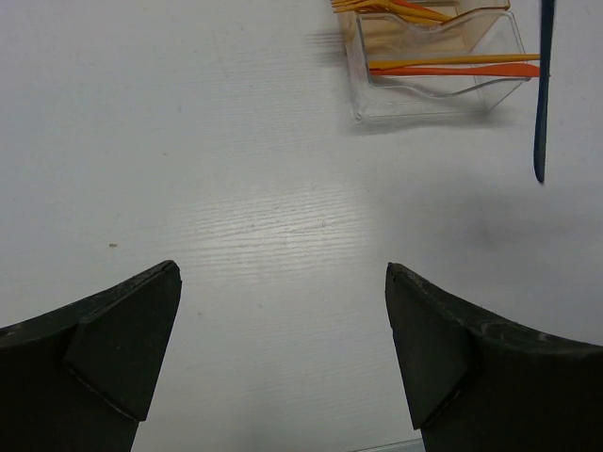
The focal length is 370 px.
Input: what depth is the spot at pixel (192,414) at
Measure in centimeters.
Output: 31.1 cm.
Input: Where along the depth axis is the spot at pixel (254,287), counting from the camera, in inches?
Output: 13.4 in.
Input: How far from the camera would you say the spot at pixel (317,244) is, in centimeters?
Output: 35.5 cm.
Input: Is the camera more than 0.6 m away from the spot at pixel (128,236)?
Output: No.
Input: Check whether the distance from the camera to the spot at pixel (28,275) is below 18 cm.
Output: No.
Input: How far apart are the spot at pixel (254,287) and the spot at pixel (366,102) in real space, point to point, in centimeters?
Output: 22.8 cm.
